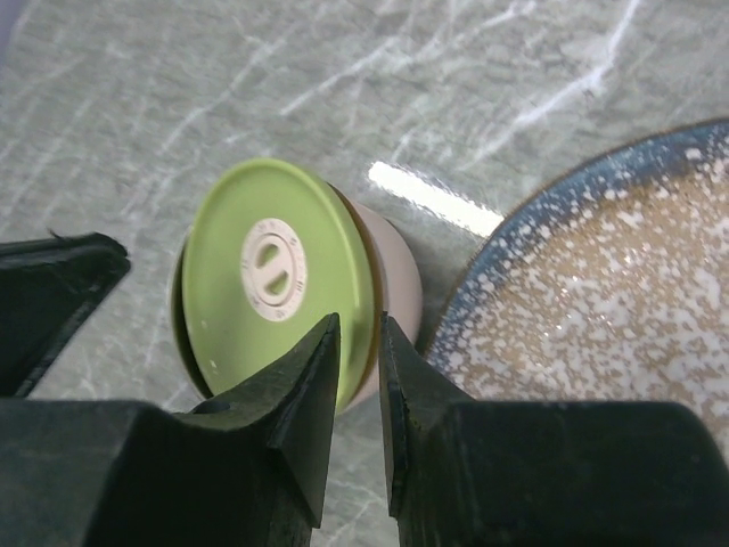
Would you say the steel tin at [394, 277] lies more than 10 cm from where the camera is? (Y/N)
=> Y
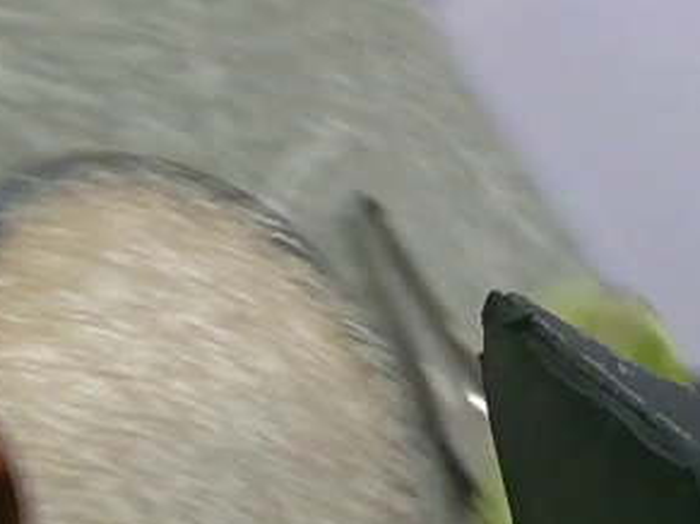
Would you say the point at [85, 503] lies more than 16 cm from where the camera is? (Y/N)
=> Y
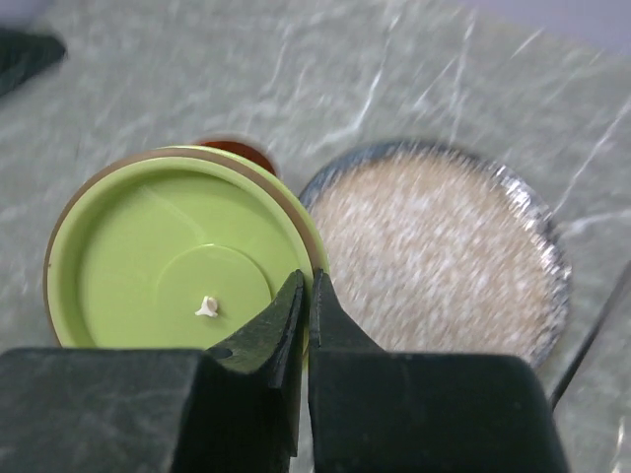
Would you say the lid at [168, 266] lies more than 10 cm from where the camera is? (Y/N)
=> Y
